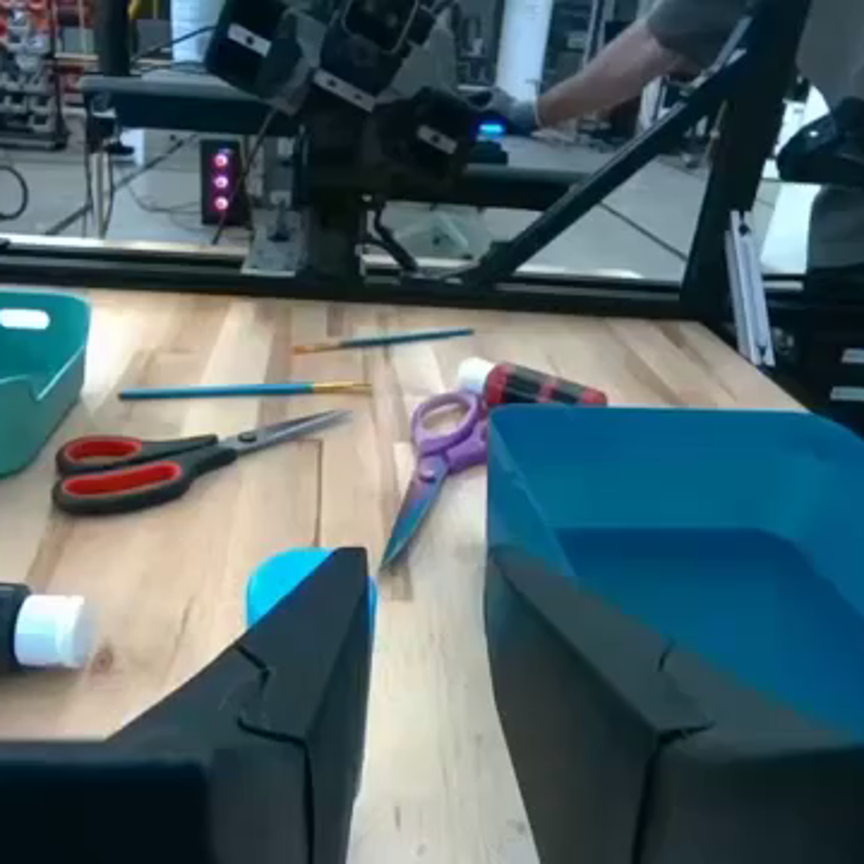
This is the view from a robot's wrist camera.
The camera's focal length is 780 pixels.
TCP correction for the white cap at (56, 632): 122 mm left; 108 mm down
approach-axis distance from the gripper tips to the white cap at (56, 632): 146 mm
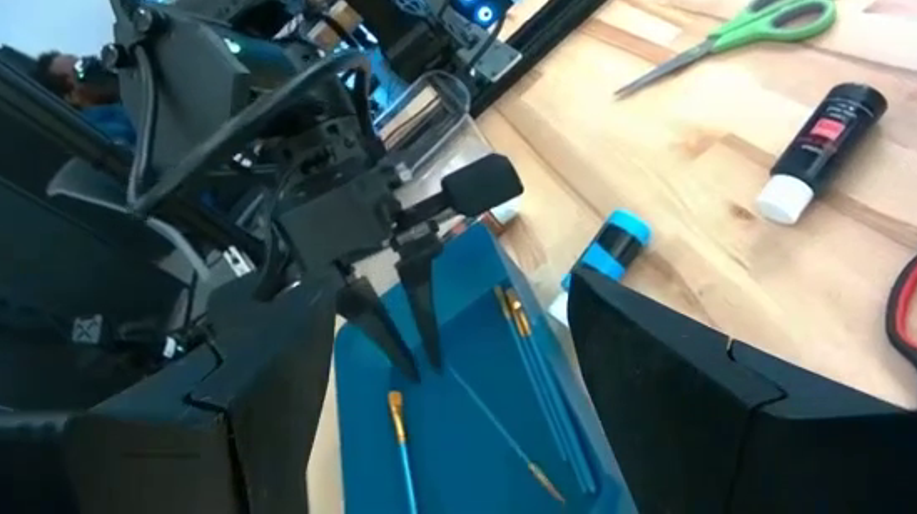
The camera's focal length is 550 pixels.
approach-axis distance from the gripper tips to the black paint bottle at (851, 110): 253 mm
